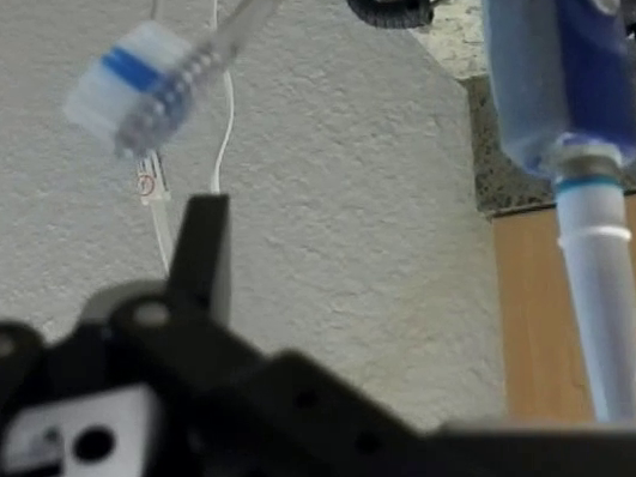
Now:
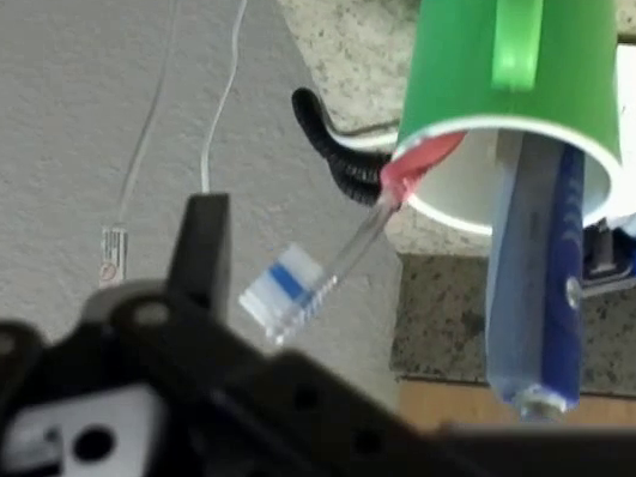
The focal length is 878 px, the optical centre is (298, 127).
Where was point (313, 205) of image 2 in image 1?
[357, 58]
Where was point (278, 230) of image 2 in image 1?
[326, 95]
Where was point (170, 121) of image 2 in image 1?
[190, 15]
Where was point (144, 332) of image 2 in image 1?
on the gripper
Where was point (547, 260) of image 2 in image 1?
out of view
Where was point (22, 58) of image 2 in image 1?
out of view
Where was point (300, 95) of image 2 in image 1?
out of view
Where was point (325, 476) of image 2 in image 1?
on the gripper
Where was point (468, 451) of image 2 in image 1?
on the gripper
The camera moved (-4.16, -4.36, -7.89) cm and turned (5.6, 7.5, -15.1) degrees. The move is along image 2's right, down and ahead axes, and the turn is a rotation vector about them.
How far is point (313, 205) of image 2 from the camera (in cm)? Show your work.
In image 1: (357, 58)
Lens distortion: small
Corrected for the turn = (357, 58) rotated by (-5.6, -7.5, 15.1) degrees = (248, 146)
Disparity in x = 248 − 313 = -65 px
Pixels from centre = 248 − 298 = -50 px
Depth = (focal length × move right − pixels from centre × move ahead) ÷ disparity = (878 × (-4.16) − (-50) × (-7.89)) ÷ (-65) = (-3652.48 − 394.5) ÷ (-65) = -4046.98 ÷ (-65) = 62.3 cm
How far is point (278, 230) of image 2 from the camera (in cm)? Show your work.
In image 1: (326, 95)
Lens distortion: small
Corrected for the turn = (326, 95) rotated by (-5.6, -7.5, 15.1) degrees = (208, 173)
Disparity in x = 208 − 278 = -70 px
Pixels from centre = 208 − 298 = -90 px
Depth = (focal length × move right − pixels from centre × move ahead) ÷ disparity = (878 × (-4.16) − (-90) × (-7.89)) ÷ (-70) = (-3652.48 − 710.1) ÷ (-70) = -4362.58 ÷ (-70) = 62.3 cm
